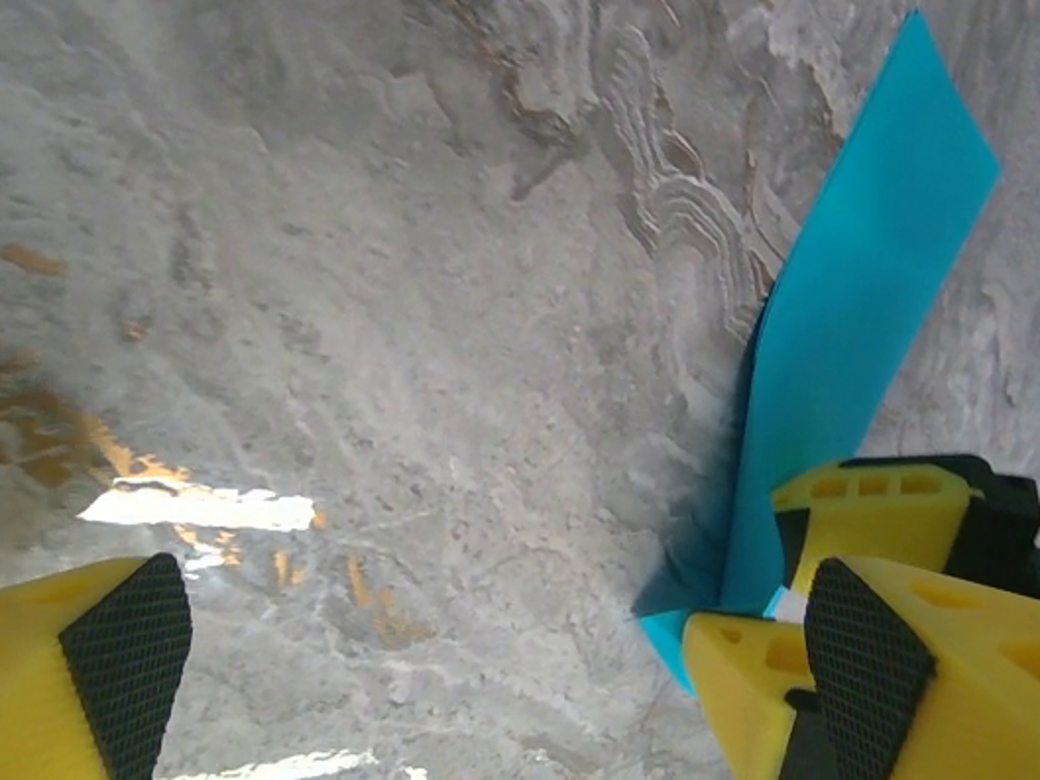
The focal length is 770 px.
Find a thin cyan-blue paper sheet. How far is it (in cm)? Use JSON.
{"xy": [905, 191], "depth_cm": 22.1}
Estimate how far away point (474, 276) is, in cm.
13.0
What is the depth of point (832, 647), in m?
0.088
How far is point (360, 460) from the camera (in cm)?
12.8
